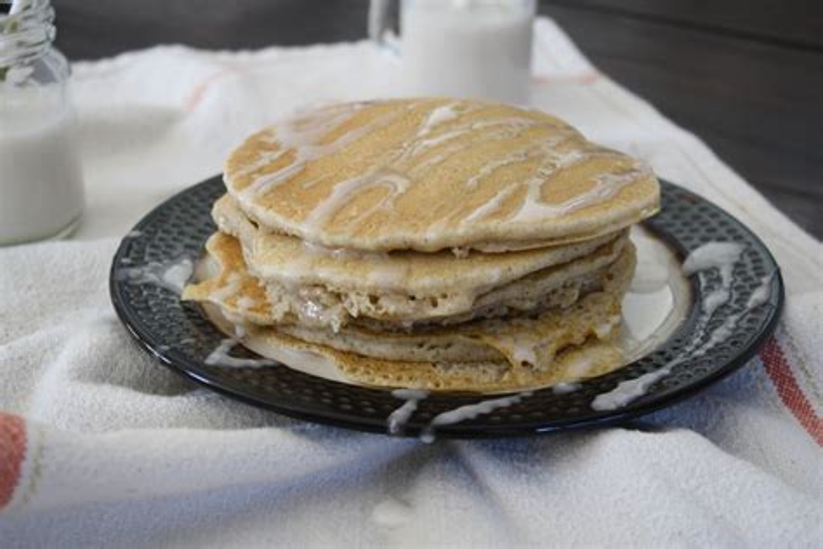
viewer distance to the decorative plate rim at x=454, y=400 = 21.5 inches
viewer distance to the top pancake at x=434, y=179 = 23.1 inches
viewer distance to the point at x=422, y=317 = 22.0 inches
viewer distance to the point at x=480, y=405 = 21.4 inches
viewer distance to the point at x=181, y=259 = 25.0 inches
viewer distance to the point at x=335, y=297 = 22.4 inches
